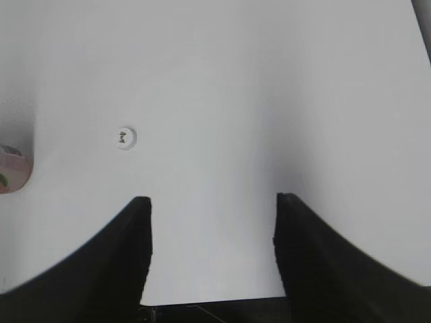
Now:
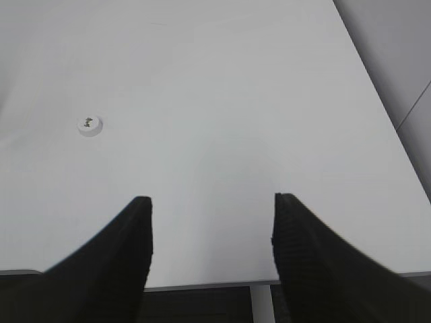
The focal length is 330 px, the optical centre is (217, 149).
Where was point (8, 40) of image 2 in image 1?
[18, 29]
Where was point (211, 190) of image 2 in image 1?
[251, 208]
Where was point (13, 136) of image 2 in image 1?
[56, 156]
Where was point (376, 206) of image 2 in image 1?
[420, 220]
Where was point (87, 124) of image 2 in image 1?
[122, 140]
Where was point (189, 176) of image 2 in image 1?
[229, 193]
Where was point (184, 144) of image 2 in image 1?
[221, 154]
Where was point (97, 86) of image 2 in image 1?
[122, 86]
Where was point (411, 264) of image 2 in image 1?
out of view
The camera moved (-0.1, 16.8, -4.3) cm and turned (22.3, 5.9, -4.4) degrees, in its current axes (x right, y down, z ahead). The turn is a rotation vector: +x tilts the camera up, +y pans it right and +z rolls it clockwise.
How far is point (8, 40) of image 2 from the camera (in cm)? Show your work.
Match in image 1: (18, 29)
Lens distortion: small
Corrected for the turn = (18, 29) rotated by (-22.3, -5.9, 4.4) degrees = (-10, 143)
Parallax in y = 143 - 40 = 103 px
Pixels from centre = 143 - 149 = -6 px
Depth = (focal length × move down - pixels from centre × move ahead) / parallax = (330 × 16.8 - (-6) × (-4.3)) / 103 = (5544 - 25.8) / 103 = 5518.2 / 103 = 53.6 cm
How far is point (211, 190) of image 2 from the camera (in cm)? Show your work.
Match in image 1: (251, 208)
Lens distortion: small
Corrected for the turn = (251, 208) rotated by (-22.3, -5.9, 4.4) degrees = (208, 360)
Parallax in y = 360 - 190 = 170 px
Pixels from centre = 360 - 149 = 211 px
Depth = (focal length × move down - pixels from centre × move ahead) / parallax = (330 × 16.8 - 211 × (-4.3)) / 170 = (5544 - (-907.3)) / 170 = 6451.3 / 170 = 37.9 cm
